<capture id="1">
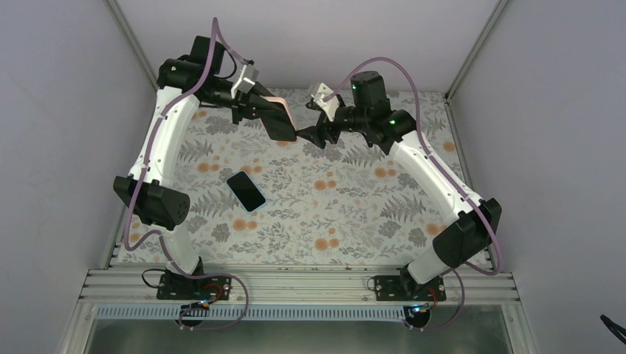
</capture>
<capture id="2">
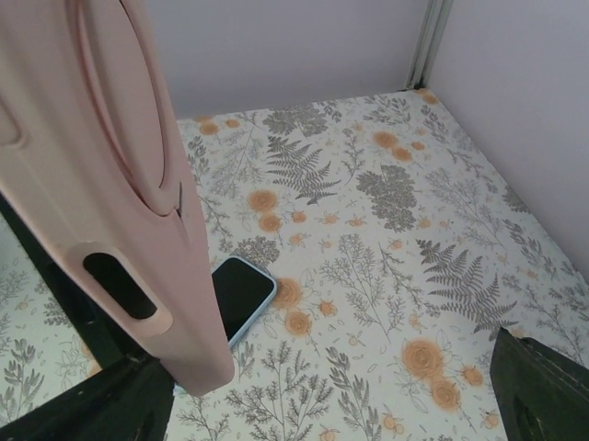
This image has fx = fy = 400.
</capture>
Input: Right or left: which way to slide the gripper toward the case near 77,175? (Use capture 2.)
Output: left
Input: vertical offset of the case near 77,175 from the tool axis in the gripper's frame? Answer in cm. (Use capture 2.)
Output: up: 5.2 cm
